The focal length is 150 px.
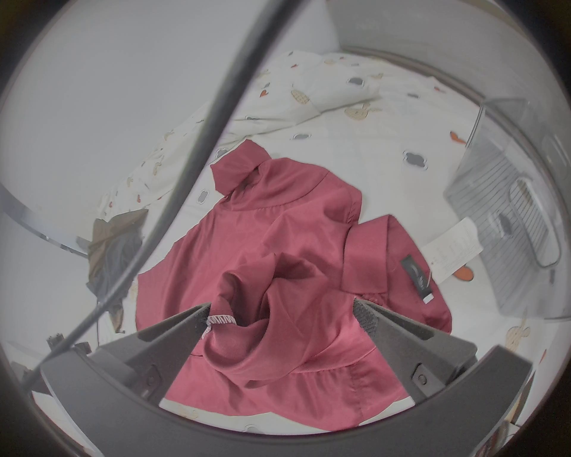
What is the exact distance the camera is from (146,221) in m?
0.483

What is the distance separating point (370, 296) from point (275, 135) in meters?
0.387

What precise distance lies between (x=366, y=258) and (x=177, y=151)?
0.600 meters

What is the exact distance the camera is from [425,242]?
158 mm

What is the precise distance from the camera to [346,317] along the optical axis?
144 millimetres

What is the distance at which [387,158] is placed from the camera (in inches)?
8.70

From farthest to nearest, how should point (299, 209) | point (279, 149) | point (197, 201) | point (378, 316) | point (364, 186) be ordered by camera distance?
point (197, 201) > point (279, 149) > point (364, 186) > point (299, 209) > point (378, 316)

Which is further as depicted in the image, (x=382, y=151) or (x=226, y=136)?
(x=226, y=136)

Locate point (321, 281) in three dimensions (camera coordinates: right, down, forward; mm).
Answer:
(39, 56, 159)

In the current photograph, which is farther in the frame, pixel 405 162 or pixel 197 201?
pixel 197 201

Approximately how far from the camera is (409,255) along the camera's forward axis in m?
0.147

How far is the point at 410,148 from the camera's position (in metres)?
0.211

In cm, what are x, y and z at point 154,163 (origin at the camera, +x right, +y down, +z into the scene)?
(-55.0, -27.6, 49.6)

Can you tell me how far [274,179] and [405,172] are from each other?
8.58 inches

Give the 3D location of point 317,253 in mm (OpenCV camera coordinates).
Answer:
(38, 29, 178)

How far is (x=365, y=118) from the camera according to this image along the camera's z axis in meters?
0.273

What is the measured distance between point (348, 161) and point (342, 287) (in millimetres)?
208

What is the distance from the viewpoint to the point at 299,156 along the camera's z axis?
11.49 inches

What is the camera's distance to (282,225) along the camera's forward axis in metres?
0.201

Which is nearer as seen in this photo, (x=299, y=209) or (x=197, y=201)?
(x=299, y=209)

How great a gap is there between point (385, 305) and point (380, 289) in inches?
0.73

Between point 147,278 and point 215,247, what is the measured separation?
27.9 centimetres

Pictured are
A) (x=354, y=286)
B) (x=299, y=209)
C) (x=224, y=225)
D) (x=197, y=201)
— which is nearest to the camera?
(x=354, y=286)
